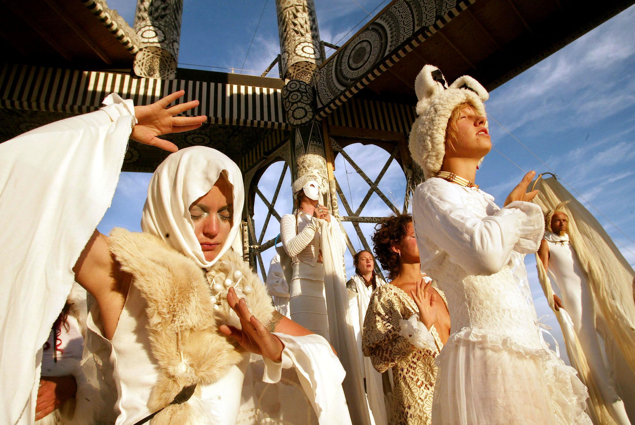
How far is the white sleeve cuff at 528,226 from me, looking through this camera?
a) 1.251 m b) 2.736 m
a)
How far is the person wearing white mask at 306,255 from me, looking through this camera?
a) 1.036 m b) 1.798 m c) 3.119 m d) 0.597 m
c)
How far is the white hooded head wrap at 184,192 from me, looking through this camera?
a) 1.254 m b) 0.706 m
a)
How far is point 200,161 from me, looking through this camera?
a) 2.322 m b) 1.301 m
b)
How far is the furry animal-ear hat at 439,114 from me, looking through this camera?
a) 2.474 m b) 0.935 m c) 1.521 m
c)
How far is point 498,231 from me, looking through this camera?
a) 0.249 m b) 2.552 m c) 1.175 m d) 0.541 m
c)
